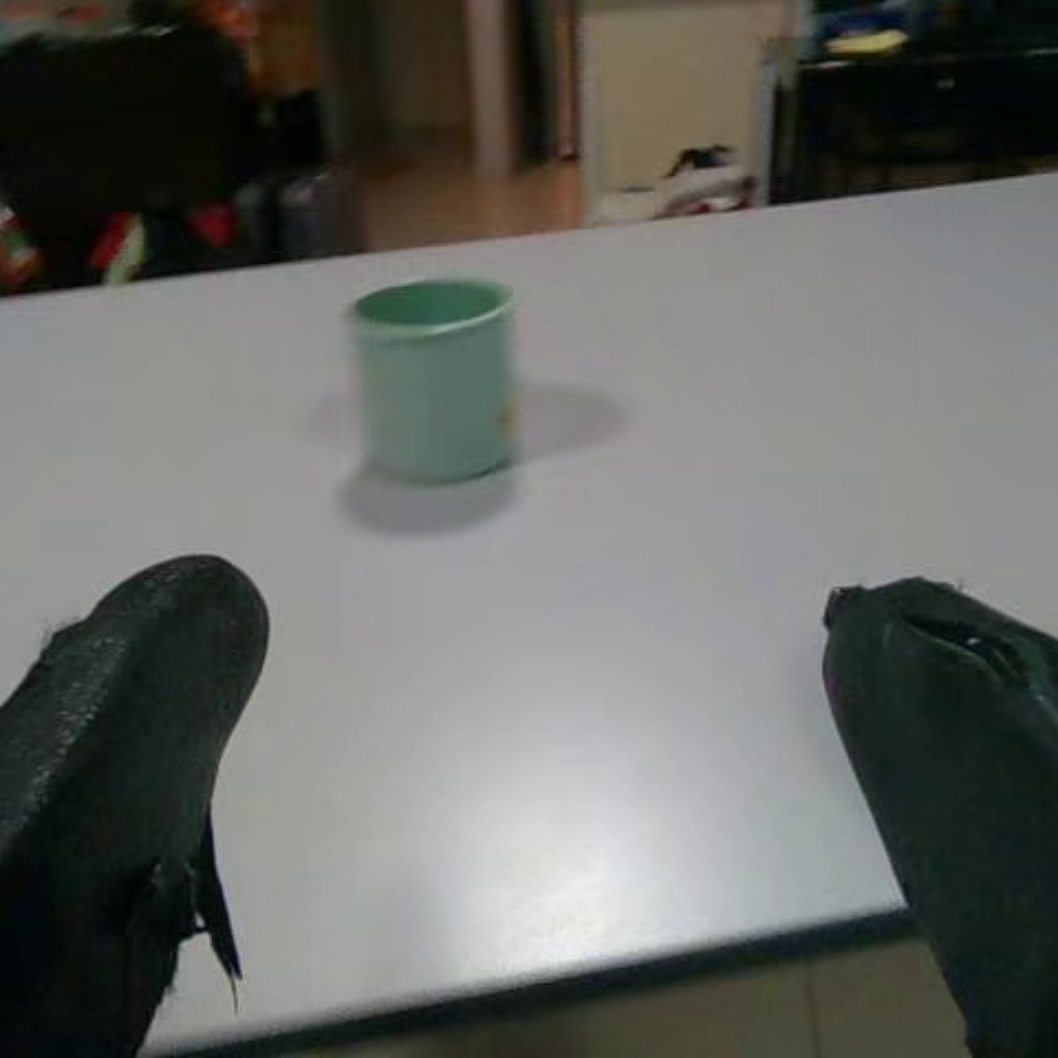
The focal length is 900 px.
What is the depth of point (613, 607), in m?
0.311
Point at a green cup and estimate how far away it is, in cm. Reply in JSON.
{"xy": [437, 375], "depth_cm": 36.4}
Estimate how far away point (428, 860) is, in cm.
23.0
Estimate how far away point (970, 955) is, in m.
0.074
